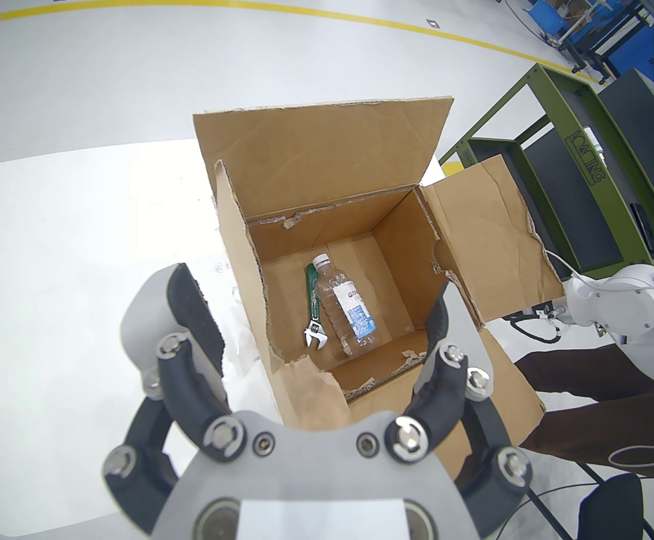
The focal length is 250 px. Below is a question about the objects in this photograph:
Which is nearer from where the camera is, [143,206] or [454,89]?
[143,206]

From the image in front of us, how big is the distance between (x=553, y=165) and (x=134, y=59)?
2.20 meters

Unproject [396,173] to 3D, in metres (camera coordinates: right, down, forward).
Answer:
(0.108, -0.137, 0.335)

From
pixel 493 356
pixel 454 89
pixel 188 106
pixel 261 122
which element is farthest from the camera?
pixel 454 89

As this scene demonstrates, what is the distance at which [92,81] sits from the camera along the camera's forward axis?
3.529 ft

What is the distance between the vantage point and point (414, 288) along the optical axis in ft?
1.48

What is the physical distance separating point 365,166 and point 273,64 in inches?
63.39

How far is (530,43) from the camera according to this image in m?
2.83

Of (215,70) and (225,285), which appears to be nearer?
(225,285)

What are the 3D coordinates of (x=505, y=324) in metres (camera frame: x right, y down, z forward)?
(1.061, 0.300, 1.348)

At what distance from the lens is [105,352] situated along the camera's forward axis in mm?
347

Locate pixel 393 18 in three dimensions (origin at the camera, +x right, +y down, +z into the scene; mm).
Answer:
(646, -2200, 1959)

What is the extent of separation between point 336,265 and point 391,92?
5.761 feet

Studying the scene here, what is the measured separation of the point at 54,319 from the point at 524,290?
0.70 metres

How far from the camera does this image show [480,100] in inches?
76.86

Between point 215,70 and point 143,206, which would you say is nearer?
point 143,206

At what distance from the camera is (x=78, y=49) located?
1.10 meters

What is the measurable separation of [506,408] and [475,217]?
26.5 centimetres

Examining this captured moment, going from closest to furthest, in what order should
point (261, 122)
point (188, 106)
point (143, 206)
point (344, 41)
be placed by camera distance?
point (261, 122)
point (143, 206)
point (188, 106)
point (344, 41)

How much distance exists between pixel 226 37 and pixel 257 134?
1.80 m

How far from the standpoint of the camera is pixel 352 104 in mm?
235

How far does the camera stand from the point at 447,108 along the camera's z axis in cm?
29.3

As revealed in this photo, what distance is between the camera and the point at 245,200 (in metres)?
0.27
